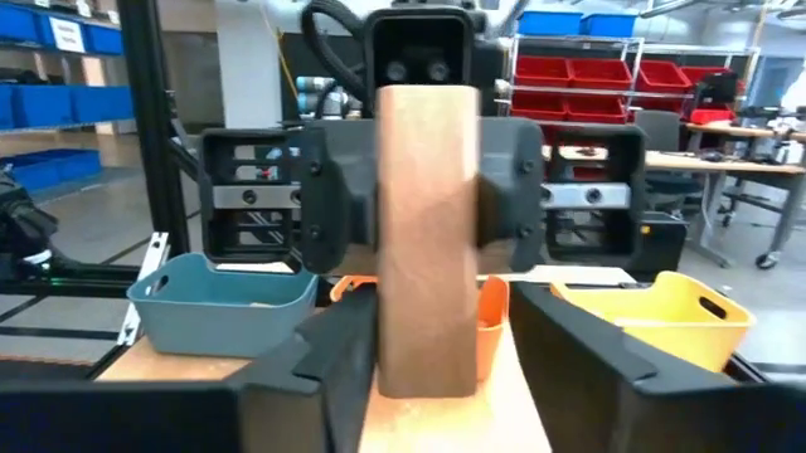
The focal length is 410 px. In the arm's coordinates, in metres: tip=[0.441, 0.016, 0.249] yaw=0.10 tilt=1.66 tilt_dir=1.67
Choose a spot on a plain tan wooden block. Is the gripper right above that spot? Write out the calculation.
Plain tan wooden block: pixel (426, 113)
Going straight down, the gripper lands at: (444, 297)
Error right in the image ≈ -0.006 m
Error up in the image ≈ 0.001 m
Image right, in the arm's axes = (cos(yaw), sin(yaw)) = (cos(0.10), sin(0.10)) = (0.995, 0.100)
Image up, in the arm's axes = (-sin(yaw), cos(yaw)) = (-0.100, 0.995)
Move = error right × image right + error up × image up = -0.006 × (0.995, 0.100) + 0.001 × (-0.100, 0.995) = (-0.006, 0.000) m
Target = tip + move = (0.441, 0.016) + (-0.006, 0.000) = (0.435, 0.016) m
Distance to move = √((-0.006)² + 0.000²) = 0.006 m
Lined up (within 0.02 m)? 0.006 < 0.02, so yes
